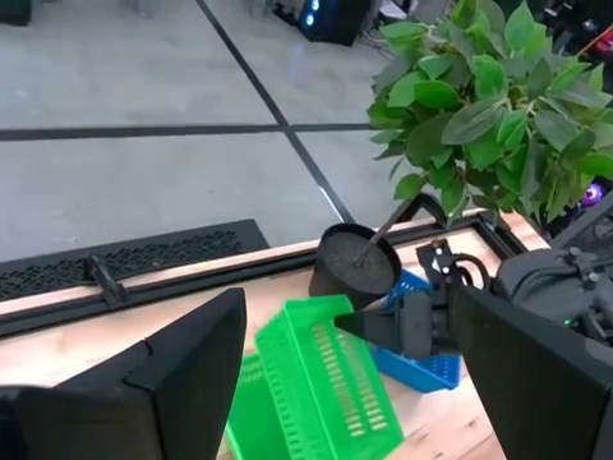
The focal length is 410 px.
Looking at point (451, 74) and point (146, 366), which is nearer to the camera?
point (146, 366)

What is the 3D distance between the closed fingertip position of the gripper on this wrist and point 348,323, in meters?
0.28

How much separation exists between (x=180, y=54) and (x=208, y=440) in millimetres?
2870

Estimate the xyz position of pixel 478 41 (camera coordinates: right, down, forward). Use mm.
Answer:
(130, -143, 311)

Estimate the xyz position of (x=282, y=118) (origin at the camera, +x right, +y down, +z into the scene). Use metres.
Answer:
(-0.144, -0.682, 2.538)

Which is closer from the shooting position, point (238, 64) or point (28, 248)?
point (28, 248)

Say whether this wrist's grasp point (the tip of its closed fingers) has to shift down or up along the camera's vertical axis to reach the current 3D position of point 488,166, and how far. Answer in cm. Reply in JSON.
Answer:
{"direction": "up", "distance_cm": 7.0}

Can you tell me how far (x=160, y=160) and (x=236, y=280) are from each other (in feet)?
4.93

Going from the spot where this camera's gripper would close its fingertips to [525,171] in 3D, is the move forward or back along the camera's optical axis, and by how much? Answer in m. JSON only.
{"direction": "forward", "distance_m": 0.205}

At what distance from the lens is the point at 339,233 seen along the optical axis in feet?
1.96

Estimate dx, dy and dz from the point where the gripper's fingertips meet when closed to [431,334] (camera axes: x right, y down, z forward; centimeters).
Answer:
(8.8, 6.3, 21.9)

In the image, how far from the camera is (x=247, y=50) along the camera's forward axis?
9.743ft

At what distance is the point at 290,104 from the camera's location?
8.782 feet

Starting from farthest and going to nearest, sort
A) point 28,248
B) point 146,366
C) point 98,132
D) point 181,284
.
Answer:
1. point 98,132
2. point 28,248
3. point 181,284
4. point 146,366

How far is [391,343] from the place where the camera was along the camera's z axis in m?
0.34

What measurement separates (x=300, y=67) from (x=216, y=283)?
2.83m

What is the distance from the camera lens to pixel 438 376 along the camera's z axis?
1.807 ft

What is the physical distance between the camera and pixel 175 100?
2262 millimetres

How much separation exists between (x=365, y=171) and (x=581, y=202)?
1.35 meters

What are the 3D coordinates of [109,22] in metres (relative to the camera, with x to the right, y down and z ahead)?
(-1.213, -1.276, 2.551)

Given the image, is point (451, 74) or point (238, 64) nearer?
point (451, 74)

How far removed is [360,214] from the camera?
7.155ft

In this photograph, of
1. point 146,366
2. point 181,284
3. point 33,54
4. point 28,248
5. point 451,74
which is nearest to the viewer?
point 146,366

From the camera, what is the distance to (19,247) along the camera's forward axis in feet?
4.61

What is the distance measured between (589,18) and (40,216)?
4432 millimetres

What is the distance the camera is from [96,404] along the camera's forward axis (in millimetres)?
46

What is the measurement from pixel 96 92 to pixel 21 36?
0.54m
